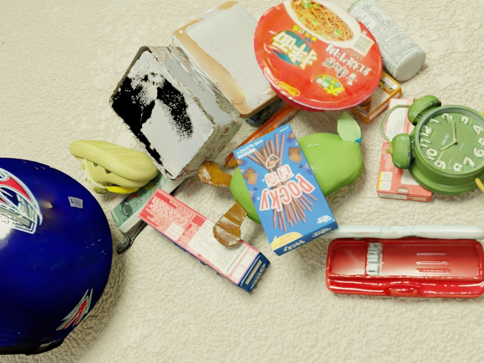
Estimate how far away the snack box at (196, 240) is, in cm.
72.8
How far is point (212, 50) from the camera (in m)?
0.838
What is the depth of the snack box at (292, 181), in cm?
63.4
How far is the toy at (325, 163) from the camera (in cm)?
70.8
